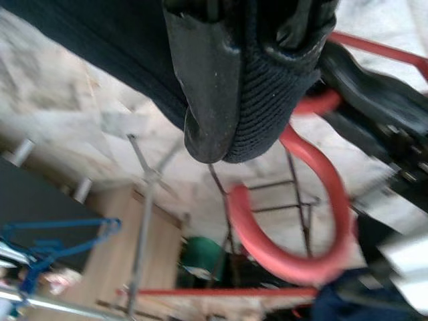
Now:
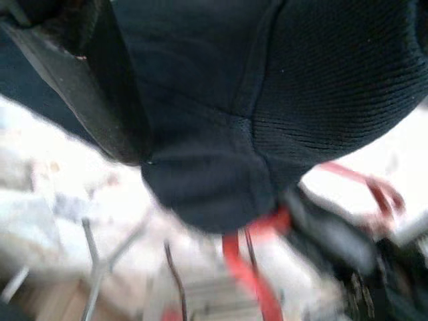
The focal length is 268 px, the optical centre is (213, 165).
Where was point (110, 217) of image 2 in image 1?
[152, 131]
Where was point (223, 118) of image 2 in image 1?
moved
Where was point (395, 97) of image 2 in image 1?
on the gripper
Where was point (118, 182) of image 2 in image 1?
hidden
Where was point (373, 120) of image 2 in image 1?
on the gripper
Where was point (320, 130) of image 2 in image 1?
on the gripper
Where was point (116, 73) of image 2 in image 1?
on the gripper
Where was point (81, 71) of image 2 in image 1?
on the gripper
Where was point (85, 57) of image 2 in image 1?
on the gripper
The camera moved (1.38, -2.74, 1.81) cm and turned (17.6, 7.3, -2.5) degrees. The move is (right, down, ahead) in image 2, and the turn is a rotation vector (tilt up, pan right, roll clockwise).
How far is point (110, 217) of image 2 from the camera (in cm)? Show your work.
Same point in image 1: (152, 131)
Lens distortion: small
With the camera's turn undone = (152, 131) rotated by (-17.6, -7.3, 2.5) degrees = (114, 211)
Parallax in y = 211 - 217 = -6 px, too small to triangulate
Depth by eye: about 119.8 cm
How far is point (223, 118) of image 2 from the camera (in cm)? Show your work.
Same point in image 1: it moved, so can't triangulate
Depth by eye: about 9.5 cm
